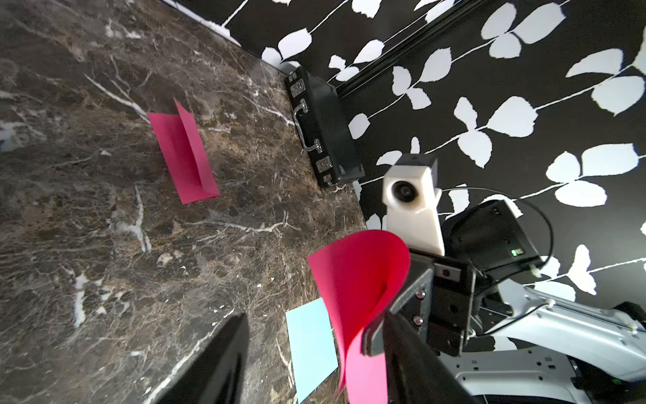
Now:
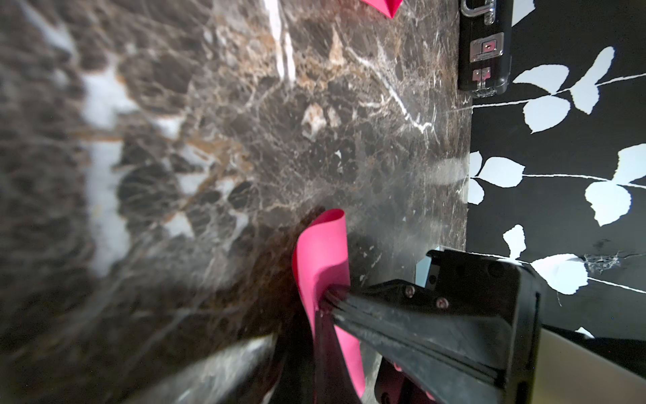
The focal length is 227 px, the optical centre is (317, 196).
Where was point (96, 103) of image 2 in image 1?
[78, 283]
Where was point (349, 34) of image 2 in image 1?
[185, 217]
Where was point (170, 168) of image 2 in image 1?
[98, 294]
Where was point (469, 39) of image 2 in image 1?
[314, 161]
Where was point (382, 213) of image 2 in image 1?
[230, 286]
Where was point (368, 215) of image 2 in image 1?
[215, 290]
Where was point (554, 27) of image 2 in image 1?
[383, 131]
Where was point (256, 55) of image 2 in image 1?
[131, 249]
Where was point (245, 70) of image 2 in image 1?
[127, 256]
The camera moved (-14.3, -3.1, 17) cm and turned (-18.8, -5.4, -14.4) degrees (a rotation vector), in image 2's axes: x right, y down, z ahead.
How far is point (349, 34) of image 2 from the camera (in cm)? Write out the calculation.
Match in image 1: (185, 217)
Lens distortion: small, but non-square pixels can throw off triangulation
Estimated depth ≈ 11.3 cm
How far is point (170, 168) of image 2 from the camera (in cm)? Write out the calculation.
Match in image 1: (98, 294)
Lens distortion: small
Without the rotation = (98, 294) rotated by (18.8, 5.4, 14.4) degrees = (137, 164)
Parallax in x = 137 - 170 = -33 px
Pixels from centre = 137 - 317 = -180 px
Depth = (focal length · move right - pixels from centre · move ahead) / parallax = (227 · (-14.3) - (-180) · 17) / (-33) = (-3246.1 - (-3060)) / (-33) = -186.1 / (-33) = 5.6 cm
